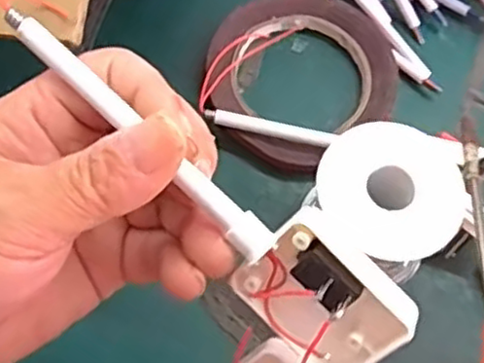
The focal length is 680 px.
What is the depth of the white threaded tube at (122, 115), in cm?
21.3
